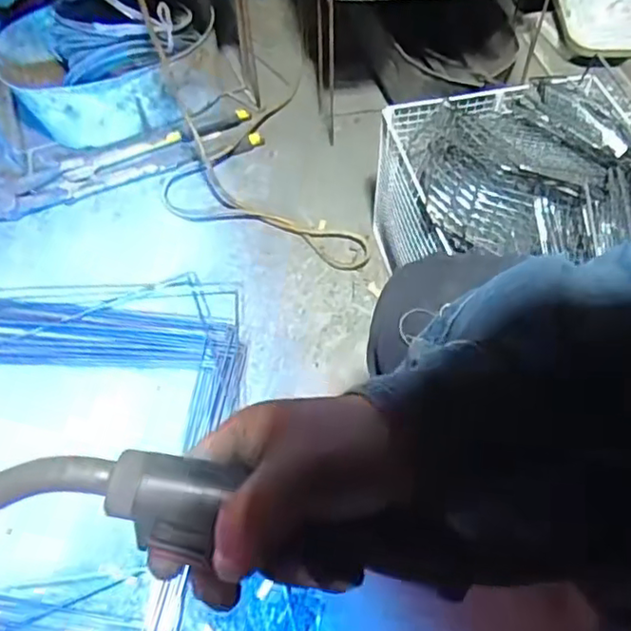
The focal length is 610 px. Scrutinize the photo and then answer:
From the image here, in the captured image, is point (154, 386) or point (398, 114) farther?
point (154, 386)

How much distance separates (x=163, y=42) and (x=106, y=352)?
433 millimetres

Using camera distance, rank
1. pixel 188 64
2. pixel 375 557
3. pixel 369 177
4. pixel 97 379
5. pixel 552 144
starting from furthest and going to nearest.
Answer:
pixel 369 177 > pixel 188 64 > pixel 97 379 > pixel 552 144 > pixel 375 557

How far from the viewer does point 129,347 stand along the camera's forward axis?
2.835 feet

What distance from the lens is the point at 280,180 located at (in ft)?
3.281

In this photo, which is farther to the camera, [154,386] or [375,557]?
[154,386]

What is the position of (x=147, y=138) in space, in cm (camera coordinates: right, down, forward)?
(-27.2, -29.5, 102.0)

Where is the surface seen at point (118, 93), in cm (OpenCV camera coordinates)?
(-29.4, -33.8, 93.3)

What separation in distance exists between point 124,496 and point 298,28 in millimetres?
1123

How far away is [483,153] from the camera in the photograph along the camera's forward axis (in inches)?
25.38

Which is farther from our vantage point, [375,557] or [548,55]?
[548,55]

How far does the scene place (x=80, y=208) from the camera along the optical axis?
3.176 ft

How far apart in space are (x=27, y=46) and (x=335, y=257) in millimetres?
572

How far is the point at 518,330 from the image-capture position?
302 millimetres

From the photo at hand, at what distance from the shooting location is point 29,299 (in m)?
0.894

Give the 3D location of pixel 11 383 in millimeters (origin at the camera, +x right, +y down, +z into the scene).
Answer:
(-361, 76, 808)

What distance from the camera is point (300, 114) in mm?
1056

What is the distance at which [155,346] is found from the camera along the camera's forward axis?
0.862m

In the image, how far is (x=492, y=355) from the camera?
291mm

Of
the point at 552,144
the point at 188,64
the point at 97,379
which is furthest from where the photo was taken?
the point at 188,64

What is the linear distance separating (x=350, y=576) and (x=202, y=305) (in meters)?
0.659

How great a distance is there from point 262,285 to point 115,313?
0.662 feet

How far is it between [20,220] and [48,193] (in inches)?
2.22
